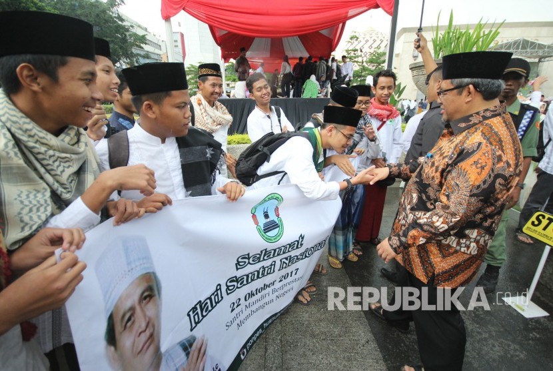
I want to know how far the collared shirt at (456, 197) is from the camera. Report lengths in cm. 112.9 centimetres.
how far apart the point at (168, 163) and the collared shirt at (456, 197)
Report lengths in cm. 106.1 centimetres.
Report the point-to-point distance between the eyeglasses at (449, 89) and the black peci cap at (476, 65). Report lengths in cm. 11.4 centimetres.
